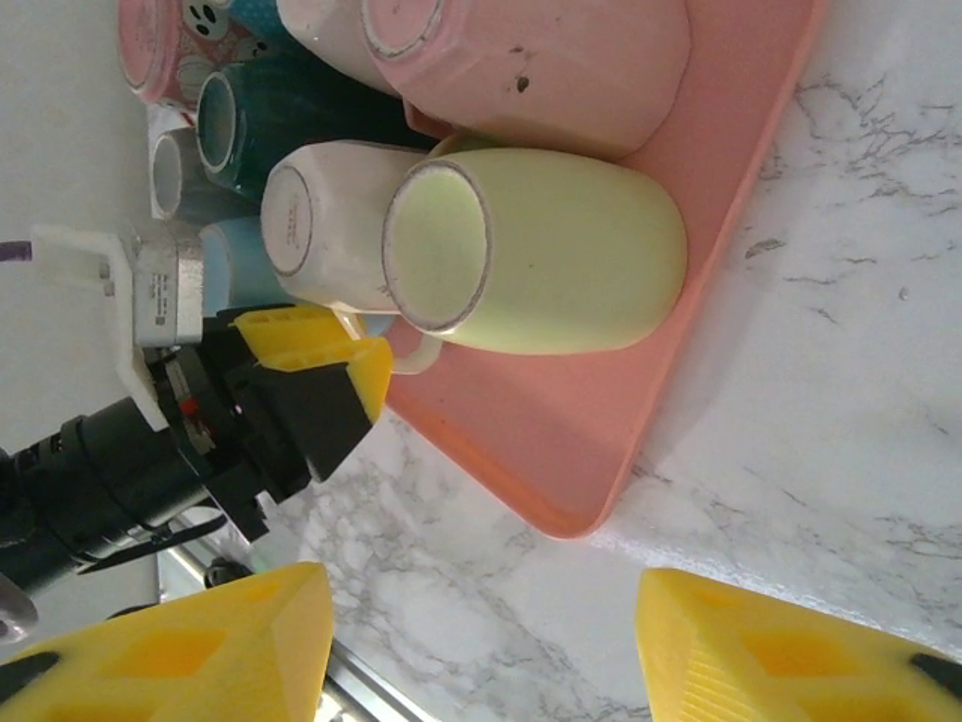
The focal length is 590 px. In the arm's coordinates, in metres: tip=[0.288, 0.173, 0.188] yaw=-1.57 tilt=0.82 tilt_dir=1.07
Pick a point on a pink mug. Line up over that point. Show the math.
Pink mug: at (576, 75)
Spot straight below the gripper: (810, 438)
Offset right in the image ≈ -0.060 m
Offset up in the image ≈ 0.129 m
Image right, in the arm's axes = (cos(yaw), sin(yaw)) = (cos(-1.57), sin(-1.57)) = (0.001, -1.000)
Image up, in the arm's axes = (-sin(yaw), cos(yaw)) = (1.000, 0.001)
Move = offset right · image right + offset up · image up = -0.060 · (0.001, -1.000) + 0.129 · (1.000, 0.001) = (0.129, 0.060) m
New position = tip + move = (0.288, 0.173) + (0.129, 0.060) = (0.417, 0.233) m
Length of the move = √(0.129² + 0.060²) = 0.142 m
Lined up to begin with (within 0.02 m)? 0.142 ≥ 0.02, so no
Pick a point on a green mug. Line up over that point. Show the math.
Green mug: at (519, 248)
Spot straight below the gripper: (810, 438)
Offset right in the image ≈ -0.058 m
Offset up in the image ≈ 0.066 m
Image right, in the arm's axes = (cos(yaw), sin(yaw)) = (cos(-1.57), sin(-1.57)) = (0.001, -1.000)
Image up, in the arm's axes = (-sin(yaw), cos(yaw)) = (1.000, 0.001)
Move = offset right · image right + offset up · image up = -0.058 · (0.001, -1.000) + 0.066 · (1.000, 0.001) = (0.066, 0.058) m
New position = tip + move = (0.288, 0.173) + (0.066, 0.058) = (0.354, 0.231) m
Length of the move = √(0.066² + 0.058²) = 0.088 m
Lined up to begin with (within 0.02 m)? 0.088 ≥ 0.02, so no
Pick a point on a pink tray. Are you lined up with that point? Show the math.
Pink tray: at (546, 429)
Spot straight below the gripper: (810, 438)
Offset right in the image ≈ -0.122 m
Offset up in the image ≈ -0.011 m
Image right, in the arm's axes = (cos(yaw), sin(yaw)) = (cos(-1.57), sin(-1.57)) = (0.001, -1.000)
Image up, in the arm's axes = (-sin(yaw), cos(yaw)) = (1.000, 0.001)
Move = offset right · image right + offset up · image up = -0.122 · (0.001, -1.000) + (-0.011) · (1.000, 0.001) = (-0.011, 0.122) m
New position = tip + move = (0.288, 0.173) + (-0.011, 0.122) = (0.277, 0.295) m
Length of the move = √((-0.011)² + 0.122²) = 0.122 m
Lined up (within 0.02 m)? 0.122 ≥ 0.02, so no
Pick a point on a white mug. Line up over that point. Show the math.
White mug: at (328, 191)
Spot straight below the gripper: (810, 438)
Offset right in the image ≈ -0.145 m
Offset up in the image ≈ 0.095 m
Image right, in the arm's axes = (cos(yaw), sin(yaw)) = (cos(-1.57), sin(-1.57)) = (0.001, -1.000)
Image up, in the arm's axes = (-sin(yaw), cos(yaw)) = (1.000, 0.001)
Move = offset right · image right + offset up · image up = -0.145 · (0.001, -1.000) + 0.095 · (1.000, 0.001) = (0.095, 0.145) m
New position = tip + move = (0.288, 0.173) + (0.095, 0.145) = (0.383, 0.318) m
Length of the move = √(0.095² + 0.145²) = 0.173 m
Lined up to begin with (within 0.02 m)? 0.173 ≥ 0.02, so no
